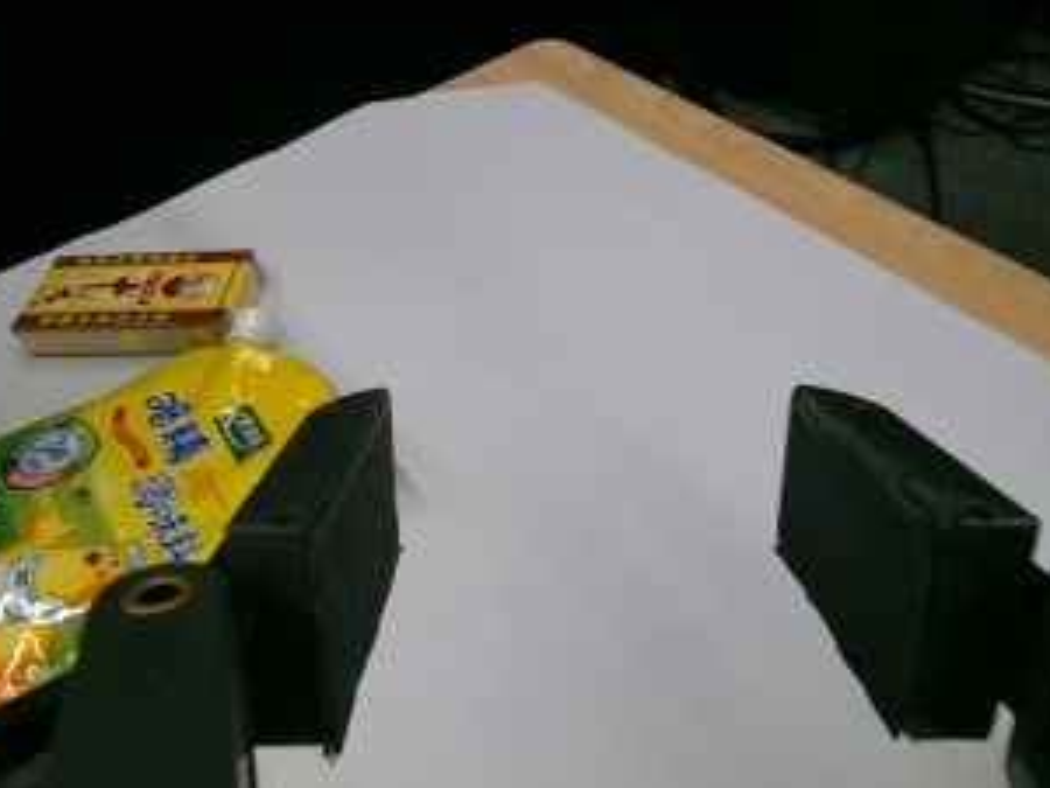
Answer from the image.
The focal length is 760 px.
**Question:** depth of the box near column 141, row 302
**Answer:** approximately 40.6 cm

**Question:** how long is the thing, the box near column 141, row 302
**Answer:** approximately 12.7 cm

**Question:** How far away does the yellow spouted pouch near column 99, row 495 sit from the point where this was shot?
**Answer:** approximately 33.3 cm

